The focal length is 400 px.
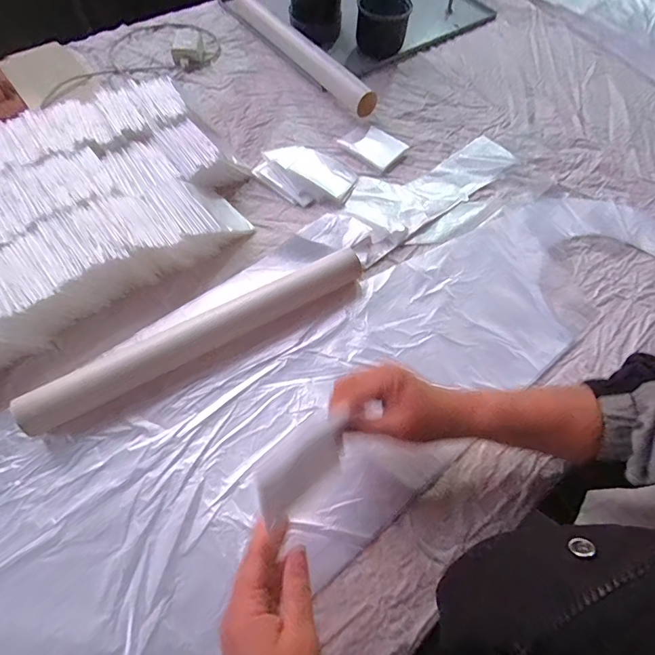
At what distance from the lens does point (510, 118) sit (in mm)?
634

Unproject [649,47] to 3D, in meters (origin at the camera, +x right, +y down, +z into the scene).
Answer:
(0.583, -0.507, 0.718)

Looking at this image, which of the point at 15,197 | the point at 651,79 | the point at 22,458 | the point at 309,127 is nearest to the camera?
the point at 22,458

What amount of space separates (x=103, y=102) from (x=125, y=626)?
1.908ft

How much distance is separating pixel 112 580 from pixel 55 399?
16.3 cm

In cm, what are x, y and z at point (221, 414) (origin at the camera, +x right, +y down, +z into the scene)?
(-10.5, 8.6, 39.3)

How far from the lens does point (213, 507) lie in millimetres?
353

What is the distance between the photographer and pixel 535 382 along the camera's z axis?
42.6 cm

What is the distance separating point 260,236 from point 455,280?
9.81 inches

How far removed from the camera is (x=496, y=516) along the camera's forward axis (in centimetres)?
36.3

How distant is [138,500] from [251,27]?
0.778 meters

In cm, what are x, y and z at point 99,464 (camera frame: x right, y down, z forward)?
(-20.8, 12.5, 36.2)

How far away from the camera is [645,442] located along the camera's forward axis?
29.5 centimetres

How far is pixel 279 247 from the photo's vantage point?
0.482m

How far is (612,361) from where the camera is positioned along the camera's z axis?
1.452ft

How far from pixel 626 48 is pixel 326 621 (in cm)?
100.9

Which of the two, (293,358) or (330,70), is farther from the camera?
(330,70)

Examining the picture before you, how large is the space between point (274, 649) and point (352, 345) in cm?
27.1

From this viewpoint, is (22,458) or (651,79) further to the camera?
(651,79)

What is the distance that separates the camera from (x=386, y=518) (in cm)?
36.0

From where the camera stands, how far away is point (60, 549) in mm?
330

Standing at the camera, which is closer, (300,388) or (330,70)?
(300,388)

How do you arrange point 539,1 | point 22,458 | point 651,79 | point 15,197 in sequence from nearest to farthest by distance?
point 22,458, point 15,197, point 651,79, point 539,1
